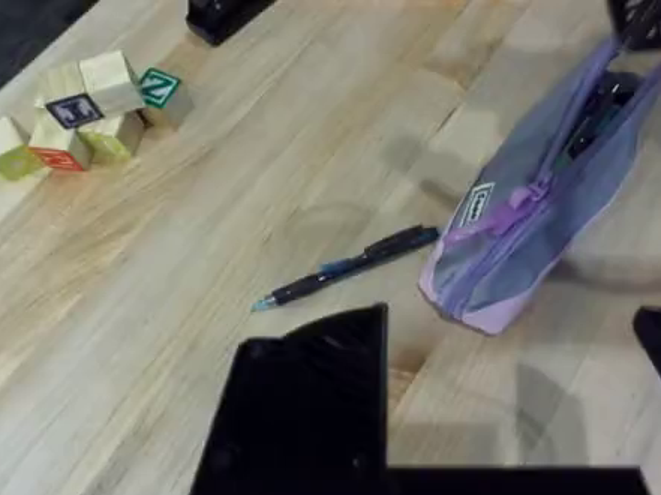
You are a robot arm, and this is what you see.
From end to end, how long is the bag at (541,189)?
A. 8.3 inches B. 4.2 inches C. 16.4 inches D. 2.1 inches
A. 8.3 inches
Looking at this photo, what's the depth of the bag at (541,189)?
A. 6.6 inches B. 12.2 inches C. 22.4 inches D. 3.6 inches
B. 12.2 inches
